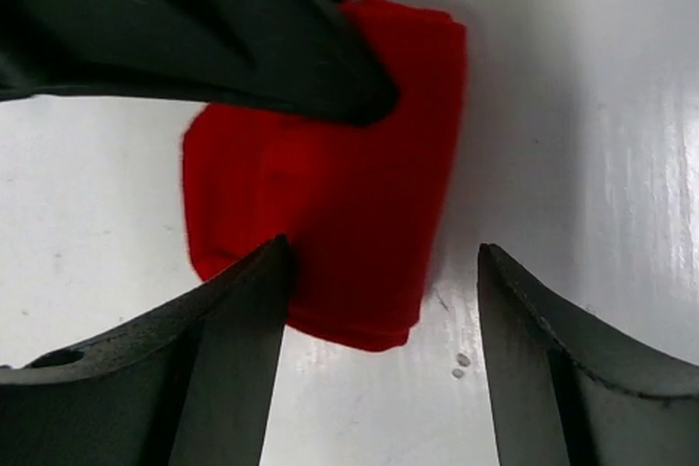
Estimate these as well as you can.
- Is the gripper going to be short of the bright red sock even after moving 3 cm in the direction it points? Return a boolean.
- False
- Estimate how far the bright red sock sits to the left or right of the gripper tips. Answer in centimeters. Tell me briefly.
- 0.8 cm left, roughly.
